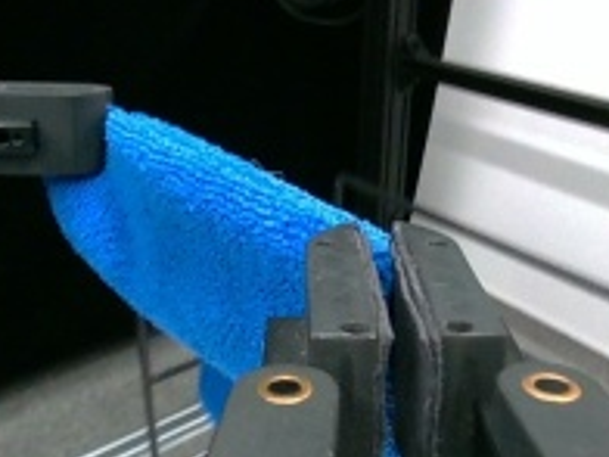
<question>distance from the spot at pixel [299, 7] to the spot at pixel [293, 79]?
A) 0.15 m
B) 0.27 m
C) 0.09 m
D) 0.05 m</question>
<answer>A</answer>
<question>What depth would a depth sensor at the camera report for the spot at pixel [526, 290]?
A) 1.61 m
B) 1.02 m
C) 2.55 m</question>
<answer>A</answer>
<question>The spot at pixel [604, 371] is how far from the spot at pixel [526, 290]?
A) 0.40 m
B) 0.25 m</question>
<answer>B</answer>
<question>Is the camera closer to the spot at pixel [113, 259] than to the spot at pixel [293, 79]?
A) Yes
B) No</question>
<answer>A</answer>
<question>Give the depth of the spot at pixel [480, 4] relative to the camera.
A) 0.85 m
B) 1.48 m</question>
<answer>B</answer>
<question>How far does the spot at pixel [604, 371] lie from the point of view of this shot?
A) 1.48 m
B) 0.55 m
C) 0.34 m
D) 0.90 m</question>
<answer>A</answer>
